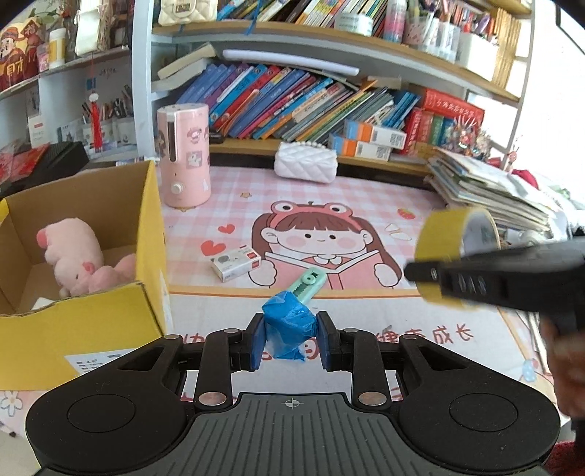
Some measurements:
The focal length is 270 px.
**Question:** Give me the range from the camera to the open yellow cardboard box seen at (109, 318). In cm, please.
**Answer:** The camera is 14.1 cm from the open yellow cardboard box seen at (109, 318).

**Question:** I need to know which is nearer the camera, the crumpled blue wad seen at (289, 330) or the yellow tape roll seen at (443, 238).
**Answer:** The closer one is the crumpled blue wad.

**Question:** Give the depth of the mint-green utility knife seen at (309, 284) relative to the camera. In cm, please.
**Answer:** 29.4 cm or so.

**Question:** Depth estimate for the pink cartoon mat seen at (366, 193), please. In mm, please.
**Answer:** Roughly 536 mm.

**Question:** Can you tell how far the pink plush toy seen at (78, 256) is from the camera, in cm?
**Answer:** About 22.3 cm from the camera.

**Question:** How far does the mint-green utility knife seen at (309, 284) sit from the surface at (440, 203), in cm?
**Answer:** Estimated: 44.2 cm.

